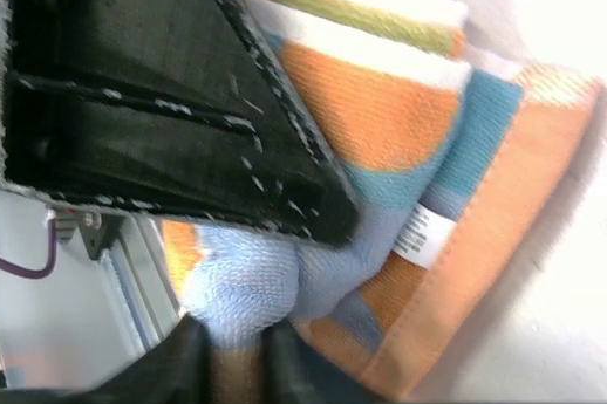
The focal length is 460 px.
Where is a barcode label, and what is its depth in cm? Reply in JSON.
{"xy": [423, 237], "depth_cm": 12.0}
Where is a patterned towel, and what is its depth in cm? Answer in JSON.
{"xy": [455, 151], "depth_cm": 11.2}
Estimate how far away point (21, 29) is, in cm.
8.1
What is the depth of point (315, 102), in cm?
10.2
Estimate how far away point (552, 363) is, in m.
0.12
